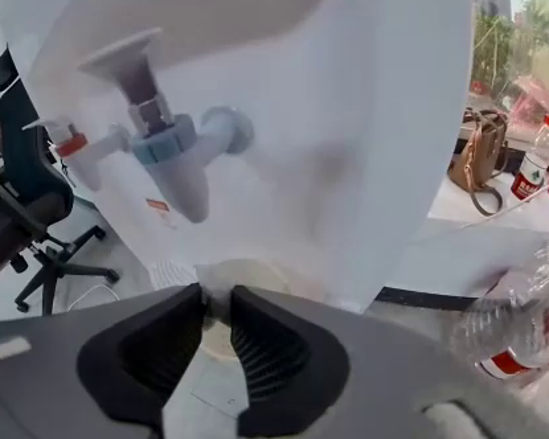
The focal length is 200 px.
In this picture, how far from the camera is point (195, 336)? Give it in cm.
I'd estimate 9.7cm.
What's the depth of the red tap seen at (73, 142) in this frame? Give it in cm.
Close to 8.6cm.
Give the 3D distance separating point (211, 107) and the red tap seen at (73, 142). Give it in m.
I'd say 0.104m.
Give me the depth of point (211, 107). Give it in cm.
9.0cm from the camera.
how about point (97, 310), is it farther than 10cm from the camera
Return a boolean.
false
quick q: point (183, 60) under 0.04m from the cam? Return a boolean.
false
